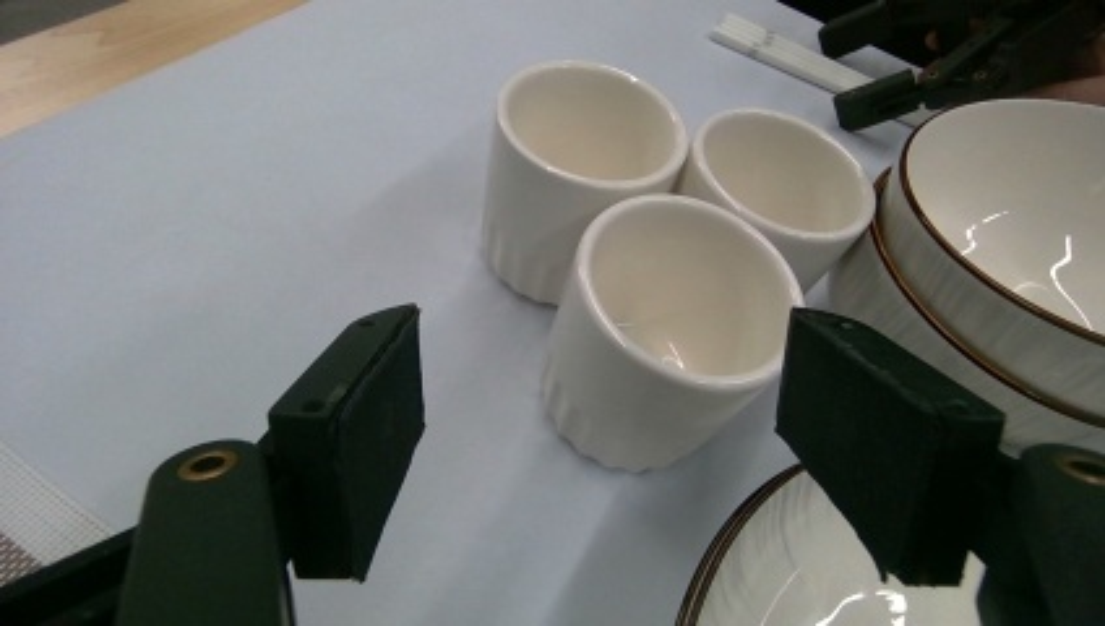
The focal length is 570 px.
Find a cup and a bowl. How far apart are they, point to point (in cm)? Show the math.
Cup: at (681, 293), depth ≈ 18.9 cm
Bowl: at (991, 199), depth ≈ 20.5 cm
Gap in the image plane ≈ 12.3 cm
Depth gap = 20.5 − 18.9 = 1.6 cm
Distance = √(gap in the image plane² + depth gap²) = √(12.3² + 1.6²) = 12.4 cm
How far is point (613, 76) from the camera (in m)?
0.200
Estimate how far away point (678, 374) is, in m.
0.133
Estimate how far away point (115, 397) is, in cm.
17.3
